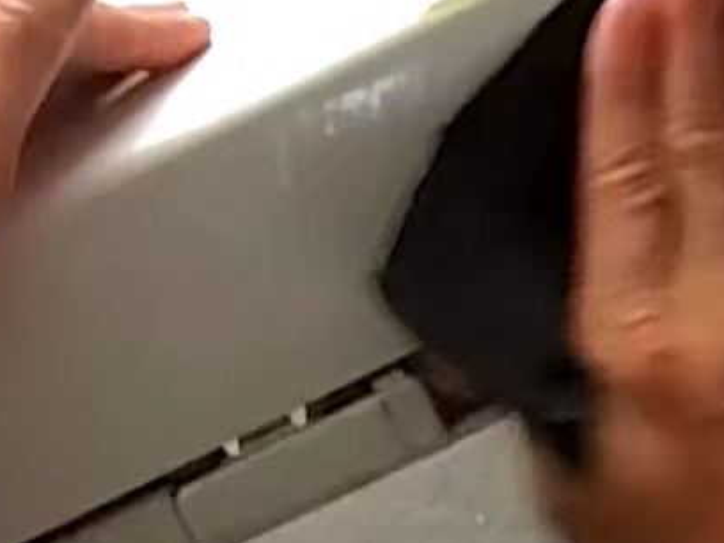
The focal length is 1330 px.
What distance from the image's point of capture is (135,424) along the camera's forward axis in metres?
0.370

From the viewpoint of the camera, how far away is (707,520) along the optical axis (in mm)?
317

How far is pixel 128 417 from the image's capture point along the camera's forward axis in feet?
1.211

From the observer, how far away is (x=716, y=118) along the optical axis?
0.328m

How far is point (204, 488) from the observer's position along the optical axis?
0.354 m

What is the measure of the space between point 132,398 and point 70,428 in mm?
20

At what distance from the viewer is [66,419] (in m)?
0.360

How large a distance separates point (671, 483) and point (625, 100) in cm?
9.1

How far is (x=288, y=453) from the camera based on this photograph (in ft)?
1.170

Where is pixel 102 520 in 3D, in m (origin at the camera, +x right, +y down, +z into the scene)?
(-0.071, 0.068, 0.356)

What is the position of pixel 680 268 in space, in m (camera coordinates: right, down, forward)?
(0.075, 0.000, 0.324)

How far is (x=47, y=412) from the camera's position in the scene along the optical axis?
357 millimetres

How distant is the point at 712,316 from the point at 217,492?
0.135 m

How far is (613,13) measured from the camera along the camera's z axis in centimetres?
32.5

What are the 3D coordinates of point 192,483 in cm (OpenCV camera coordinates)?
(-4.5, 5.7, 35.3)
